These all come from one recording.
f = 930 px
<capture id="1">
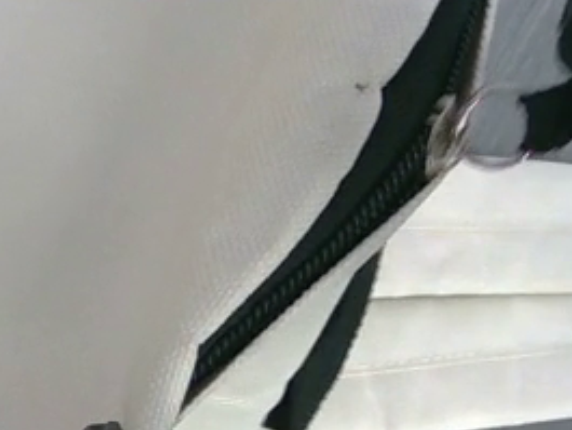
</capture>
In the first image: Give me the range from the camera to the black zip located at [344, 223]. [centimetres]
14.6 centimeters
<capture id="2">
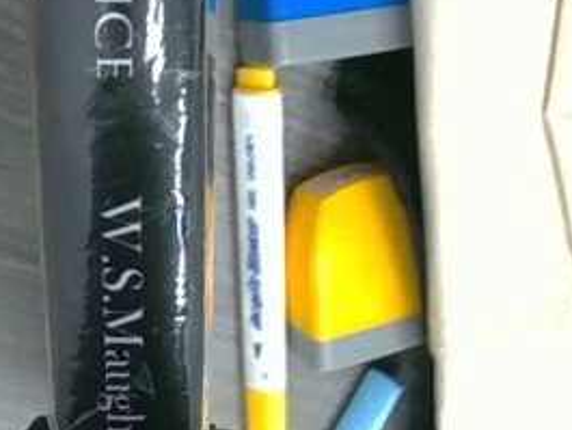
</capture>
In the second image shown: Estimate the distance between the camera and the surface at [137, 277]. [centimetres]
9.2 centimeters
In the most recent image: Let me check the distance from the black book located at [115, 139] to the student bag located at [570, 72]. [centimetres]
20.0 centimeters
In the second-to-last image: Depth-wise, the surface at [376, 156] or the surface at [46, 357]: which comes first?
The surface at [376, 156]
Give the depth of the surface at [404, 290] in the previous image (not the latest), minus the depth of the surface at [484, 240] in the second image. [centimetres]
4.4 centimeters
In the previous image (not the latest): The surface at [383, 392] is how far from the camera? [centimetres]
30.0 centimeters
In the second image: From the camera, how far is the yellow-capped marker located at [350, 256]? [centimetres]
25.8 centimeters
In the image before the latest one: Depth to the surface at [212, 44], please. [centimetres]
23.7 centimeters
